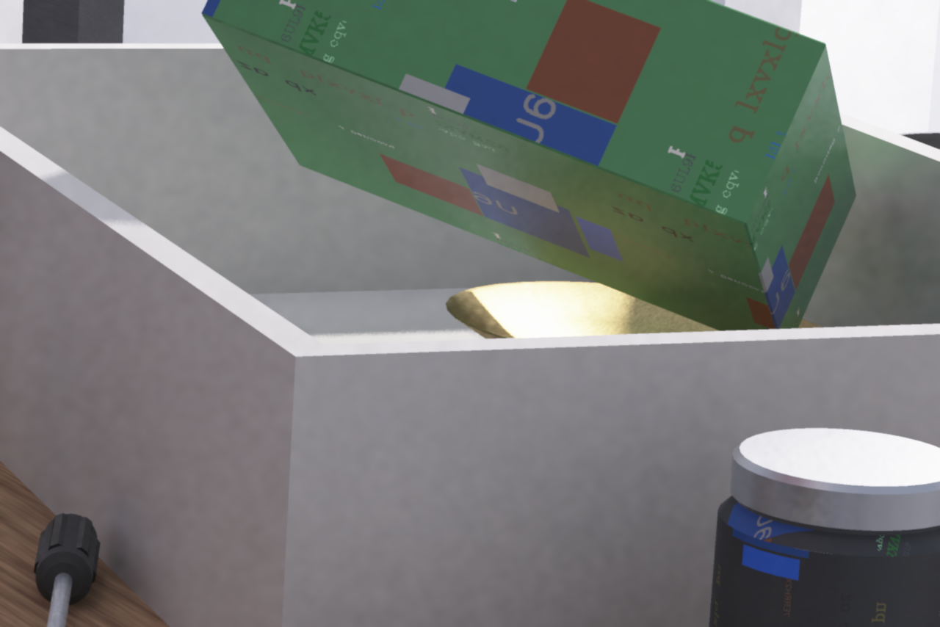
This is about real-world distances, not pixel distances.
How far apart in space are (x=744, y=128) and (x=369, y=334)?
329mm

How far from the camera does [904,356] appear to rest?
1222 mm

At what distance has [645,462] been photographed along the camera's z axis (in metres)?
1.19

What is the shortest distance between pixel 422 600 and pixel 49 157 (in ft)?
1.93

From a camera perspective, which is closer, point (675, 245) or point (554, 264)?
point (675, 245)

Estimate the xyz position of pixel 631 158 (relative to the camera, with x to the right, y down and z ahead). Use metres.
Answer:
(0.061, -0.059, 1.420)

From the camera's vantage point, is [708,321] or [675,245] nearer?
[675,245]

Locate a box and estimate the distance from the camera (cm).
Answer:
[574, 134], 142.6 cm

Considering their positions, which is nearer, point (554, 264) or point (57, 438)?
point (57, 438)

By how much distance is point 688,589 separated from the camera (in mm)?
1211

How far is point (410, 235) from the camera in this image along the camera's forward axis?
5.873 ft

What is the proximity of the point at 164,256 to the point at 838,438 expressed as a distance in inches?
10.07

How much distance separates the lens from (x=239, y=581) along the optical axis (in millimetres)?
1196

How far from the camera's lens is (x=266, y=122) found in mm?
1749

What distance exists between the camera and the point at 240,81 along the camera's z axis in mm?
1740

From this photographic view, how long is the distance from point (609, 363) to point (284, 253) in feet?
1.98

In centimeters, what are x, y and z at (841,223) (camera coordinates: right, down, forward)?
(15.8, -3.8, 159.1)

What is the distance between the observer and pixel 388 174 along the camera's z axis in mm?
1585
